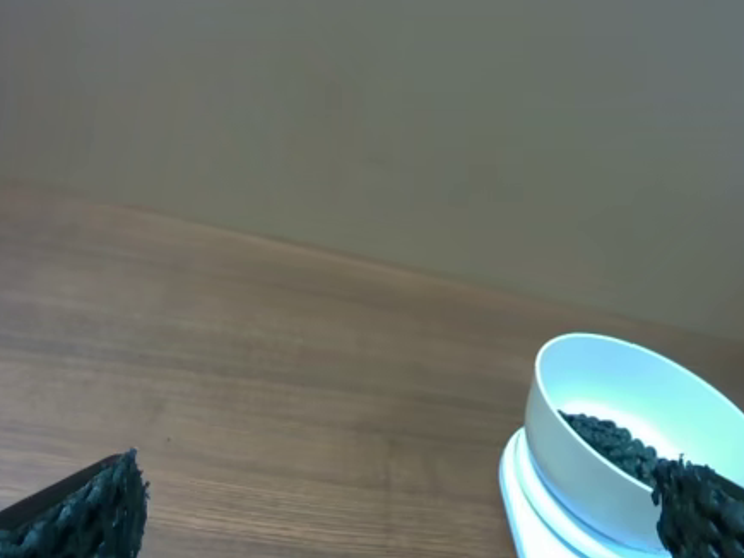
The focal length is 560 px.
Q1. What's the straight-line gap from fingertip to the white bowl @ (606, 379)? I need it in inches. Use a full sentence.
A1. The separation between the fingertips and the white bowl @ (606, 379) measures 14.8 in.

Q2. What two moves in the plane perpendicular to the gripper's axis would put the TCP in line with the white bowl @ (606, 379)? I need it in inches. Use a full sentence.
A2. To center the white bowl @ (606, 379) on the tool axis, the gripper moves 5.9 in right and 7.2 in down.

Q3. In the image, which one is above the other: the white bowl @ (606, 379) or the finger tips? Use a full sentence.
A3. In the image, the white bowl @ (606, 379) is above the finger tips.

